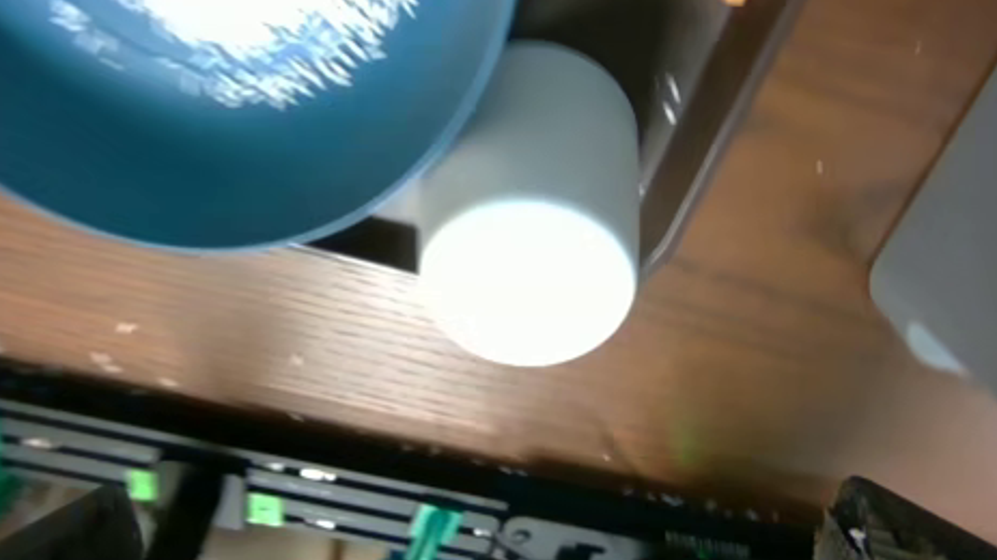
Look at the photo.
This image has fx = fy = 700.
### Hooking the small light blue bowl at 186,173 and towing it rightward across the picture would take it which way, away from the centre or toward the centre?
toward the centre

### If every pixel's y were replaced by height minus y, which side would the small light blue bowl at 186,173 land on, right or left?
left

